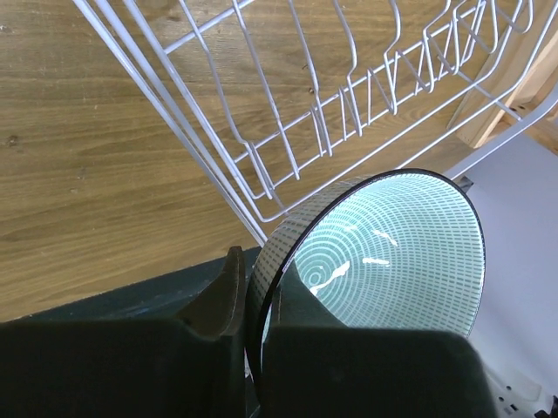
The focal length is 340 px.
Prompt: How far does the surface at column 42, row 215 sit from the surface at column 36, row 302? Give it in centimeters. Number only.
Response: 11.3

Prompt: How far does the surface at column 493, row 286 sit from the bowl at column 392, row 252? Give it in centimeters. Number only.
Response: 71.6

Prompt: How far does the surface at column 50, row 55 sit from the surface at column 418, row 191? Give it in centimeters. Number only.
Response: 20.3

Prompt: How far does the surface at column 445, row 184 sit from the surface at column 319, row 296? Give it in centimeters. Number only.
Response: 8.2

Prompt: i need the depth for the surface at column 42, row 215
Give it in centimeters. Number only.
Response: 25.2

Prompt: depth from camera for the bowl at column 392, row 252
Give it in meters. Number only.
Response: 0.174

